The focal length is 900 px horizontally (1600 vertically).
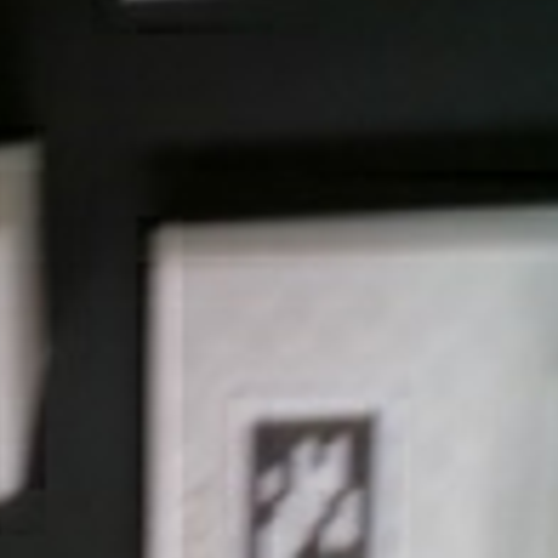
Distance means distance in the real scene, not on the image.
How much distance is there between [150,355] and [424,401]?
4.6cm

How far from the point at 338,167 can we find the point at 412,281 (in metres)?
0.017

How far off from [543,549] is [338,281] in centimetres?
4.6

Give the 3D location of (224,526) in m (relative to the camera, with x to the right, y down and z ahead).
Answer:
(-0.009, 0.024, 0.156)

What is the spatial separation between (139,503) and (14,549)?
0.023m

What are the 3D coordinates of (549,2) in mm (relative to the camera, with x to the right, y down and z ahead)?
(41, -24, 151)

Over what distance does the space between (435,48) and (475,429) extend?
3.7 cm

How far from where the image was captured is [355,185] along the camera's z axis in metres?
0.150

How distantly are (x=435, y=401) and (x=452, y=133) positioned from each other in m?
0.025

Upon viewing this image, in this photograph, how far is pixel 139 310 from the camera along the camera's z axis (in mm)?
149

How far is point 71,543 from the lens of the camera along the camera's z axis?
0.507 ft

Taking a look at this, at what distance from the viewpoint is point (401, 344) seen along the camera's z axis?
15.5 centimetres

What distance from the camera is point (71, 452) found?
0.497 ft

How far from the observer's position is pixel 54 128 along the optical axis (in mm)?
142

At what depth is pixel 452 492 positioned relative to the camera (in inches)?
6.32

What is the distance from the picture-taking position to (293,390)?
0.504ft

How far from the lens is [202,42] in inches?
5.63

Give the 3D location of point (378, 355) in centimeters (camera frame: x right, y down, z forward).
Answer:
(1.7, 0.7, 15.5)
